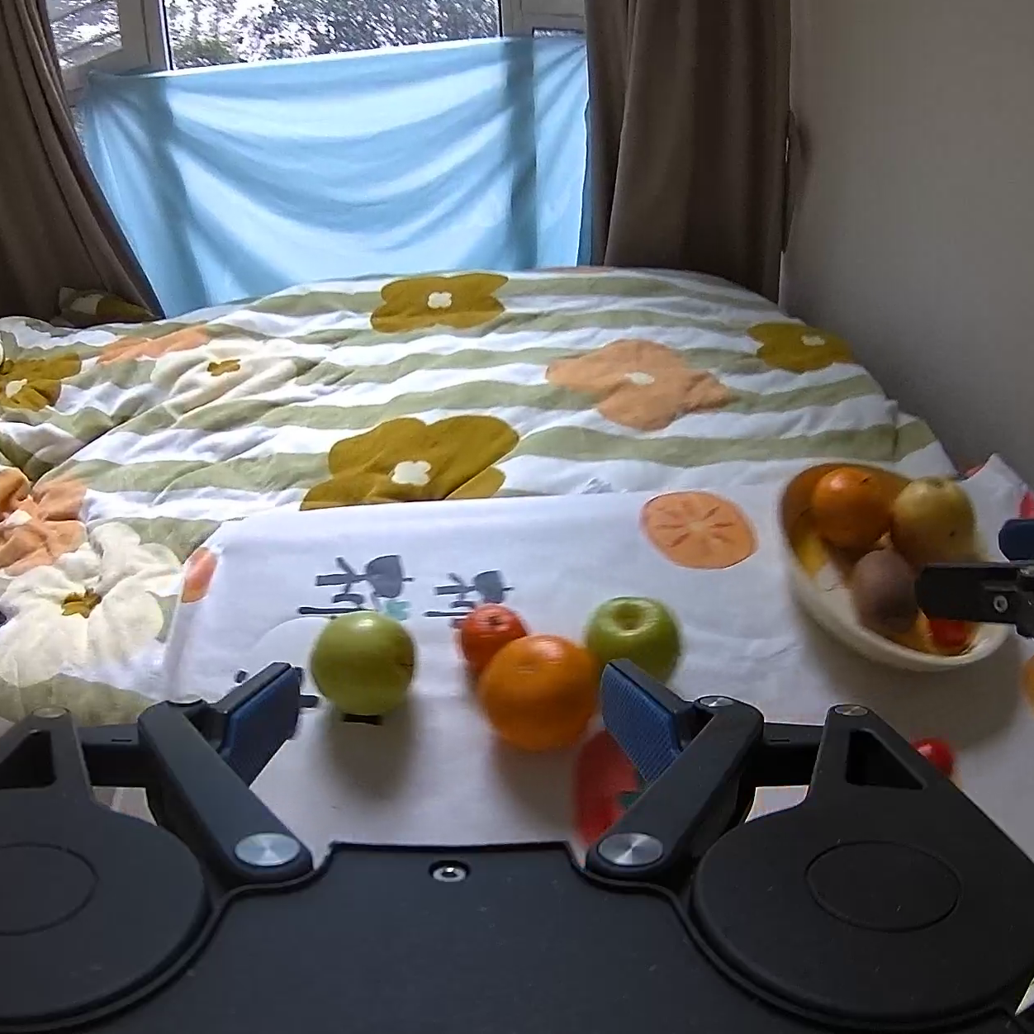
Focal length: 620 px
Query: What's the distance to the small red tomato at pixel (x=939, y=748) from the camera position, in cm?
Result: approx. 23.7 cm
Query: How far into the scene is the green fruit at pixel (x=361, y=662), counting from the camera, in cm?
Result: approx. 29.4 cm
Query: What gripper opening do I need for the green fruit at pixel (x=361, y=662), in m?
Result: approx. 0.051 m
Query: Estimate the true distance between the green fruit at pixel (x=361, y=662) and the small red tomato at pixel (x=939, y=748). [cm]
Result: approx. 31.6 cm
